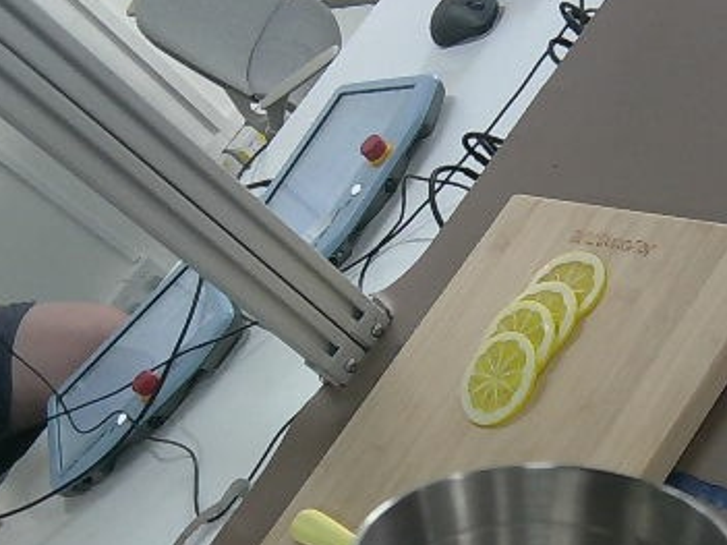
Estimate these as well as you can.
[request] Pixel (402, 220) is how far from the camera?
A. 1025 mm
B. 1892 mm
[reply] A.
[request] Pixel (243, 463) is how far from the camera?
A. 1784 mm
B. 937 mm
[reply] B.
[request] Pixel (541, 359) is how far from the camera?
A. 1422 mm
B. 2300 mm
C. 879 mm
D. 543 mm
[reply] D.
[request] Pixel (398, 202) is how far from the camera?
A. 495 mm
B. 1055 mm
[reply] B.
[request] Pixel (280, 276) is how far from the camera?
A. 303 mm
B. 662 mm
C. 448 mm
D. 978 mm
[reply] B.
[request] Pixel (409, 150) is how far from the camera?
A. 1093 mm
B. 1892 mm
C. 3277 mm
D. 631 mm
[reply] A.
